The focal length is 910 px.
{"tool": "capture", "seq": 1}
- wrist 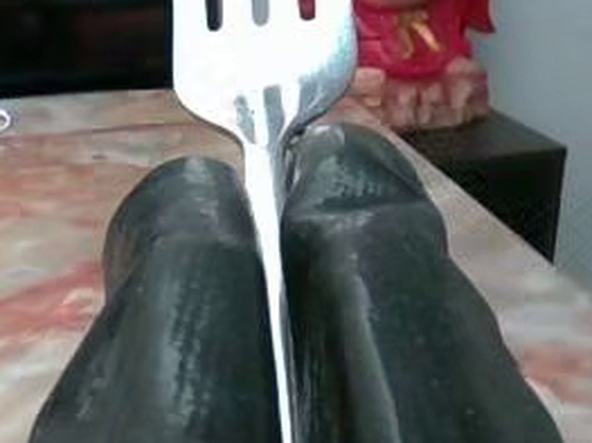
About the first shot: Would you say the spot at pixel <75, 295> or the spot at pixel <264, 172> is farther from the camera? spot at pixel <75, 295>
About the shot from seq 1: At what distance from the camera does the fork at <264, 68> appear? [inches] 4
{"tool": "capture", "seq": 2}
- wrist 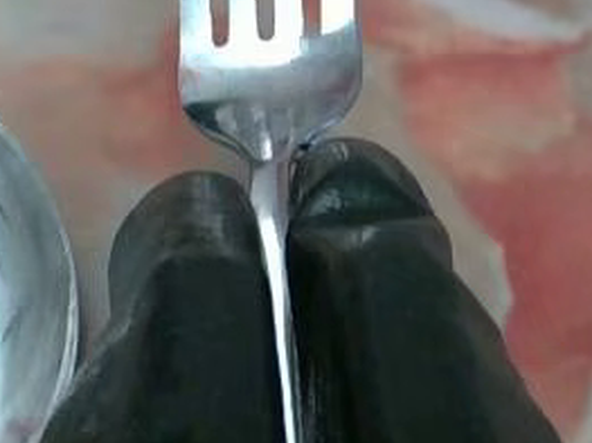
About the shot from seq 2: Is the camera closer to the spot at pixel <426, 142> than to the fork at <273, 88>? No
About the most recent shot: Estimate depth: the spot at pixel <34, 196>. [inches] 5
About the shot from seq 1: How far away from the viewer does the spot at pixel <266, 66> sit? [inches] 4
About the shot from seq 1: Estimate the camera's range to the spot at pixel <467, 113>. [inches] 55
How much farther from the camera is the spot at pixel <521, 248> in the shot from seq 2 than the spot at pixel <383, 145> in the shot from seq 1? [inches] 2
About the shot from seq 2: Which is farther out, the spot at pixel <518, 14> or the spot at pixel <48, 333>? spot at pixel <518, 14>
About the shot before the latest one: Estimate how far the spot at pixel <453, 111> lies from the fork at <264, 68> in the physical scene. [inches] 51
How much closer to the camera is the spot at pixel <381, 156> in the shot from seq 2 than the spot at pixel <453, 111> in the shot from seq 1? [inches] 50
